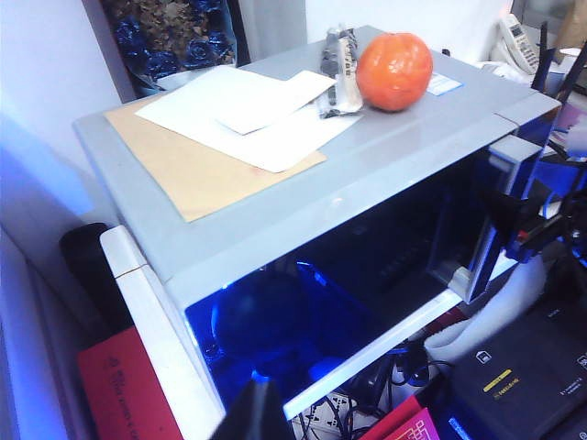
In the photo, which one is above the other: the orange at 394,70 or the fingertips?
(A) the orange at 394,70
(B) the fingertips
A
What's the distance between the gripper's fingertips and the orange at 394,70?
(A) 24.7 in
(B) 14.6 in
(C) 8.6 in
B
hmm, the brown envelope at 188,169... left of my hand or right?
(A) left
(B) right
A
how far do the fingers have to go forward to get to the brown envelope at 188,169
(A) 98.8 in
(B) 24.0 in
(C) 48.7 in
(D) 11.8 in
D
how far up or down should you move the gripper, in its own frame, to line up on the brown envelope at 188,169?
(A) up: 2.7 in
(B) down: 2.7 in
B
